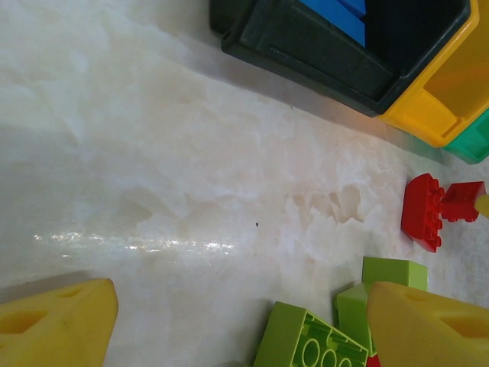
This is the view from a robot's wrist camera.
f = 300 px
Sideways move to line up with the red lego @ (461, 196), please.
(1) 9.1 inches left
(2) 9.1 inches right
2
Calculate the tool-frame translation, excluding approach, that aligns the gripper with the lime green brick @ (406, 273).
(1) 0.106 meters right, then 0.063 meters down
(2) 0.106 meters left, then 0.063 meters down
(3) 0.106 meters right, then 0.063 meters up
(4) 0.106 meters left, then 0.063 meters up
1
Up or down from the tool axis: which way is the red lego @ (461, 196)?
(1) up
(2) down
2
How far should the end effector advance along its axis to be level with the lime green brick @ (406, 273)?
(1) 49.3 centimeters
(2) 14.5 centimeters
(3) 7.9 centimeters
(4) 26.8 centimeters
3
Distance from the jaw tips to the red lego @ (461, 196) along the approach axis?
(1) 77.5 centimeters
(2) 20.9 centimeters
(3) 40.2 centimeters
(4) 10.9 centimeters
2
